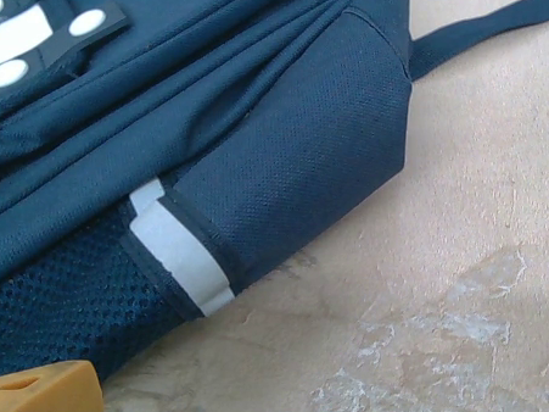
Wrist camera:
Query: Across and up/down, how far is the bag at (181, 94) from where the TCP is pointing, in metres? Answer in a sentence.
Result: To face the bag head-on, the hand should translate 0.052 m left and 0.037 m up.
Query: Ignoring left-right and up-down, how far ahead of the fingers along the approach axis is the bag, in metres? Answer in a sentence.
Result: Along the gripper's pointing direction, the bag lies ahead of the fingertips by 0.087 m.
